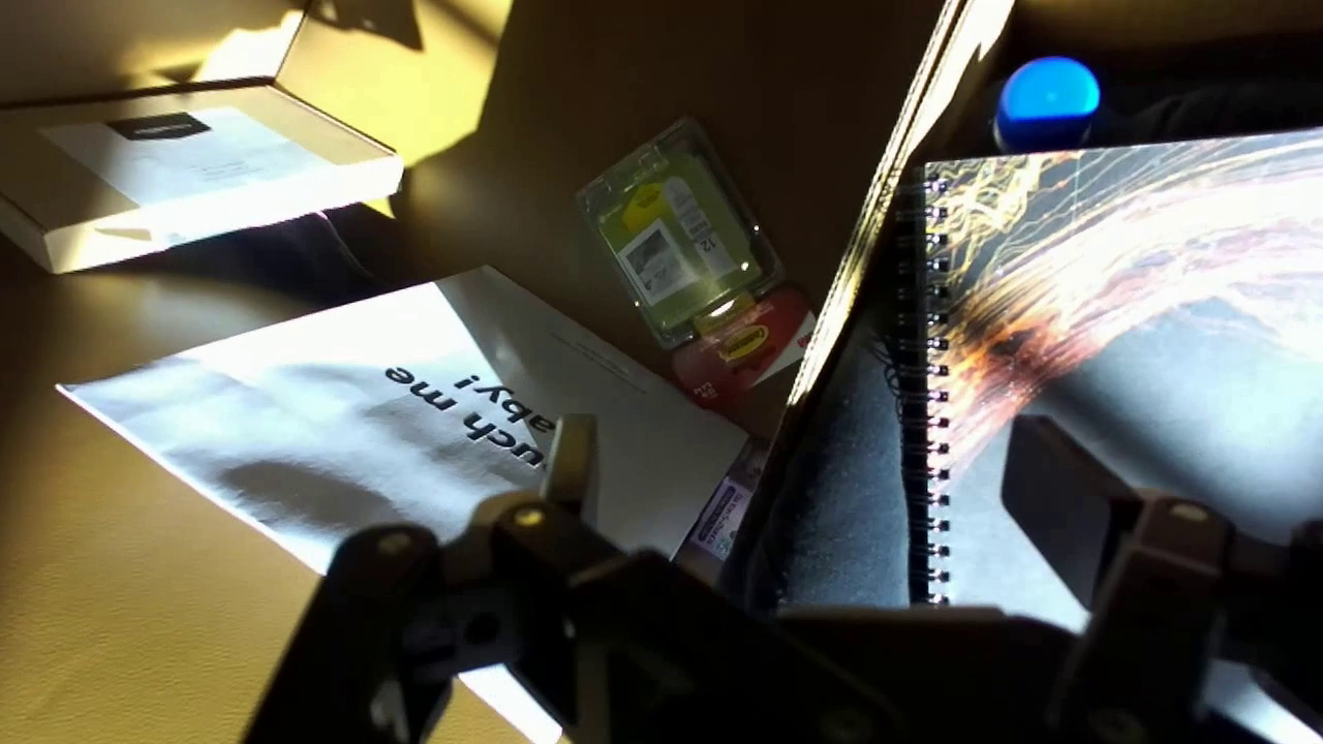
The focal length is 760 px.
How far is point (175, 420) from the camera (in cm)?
30.7
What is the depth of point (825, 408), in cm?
26.6
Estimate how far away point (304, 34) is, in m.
0.642
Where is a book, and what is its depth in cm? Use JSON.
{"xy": [1127, 341], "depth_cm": 24.1}
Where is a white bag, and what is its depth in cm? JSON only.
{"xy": [340, 402], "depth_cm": 36.0}
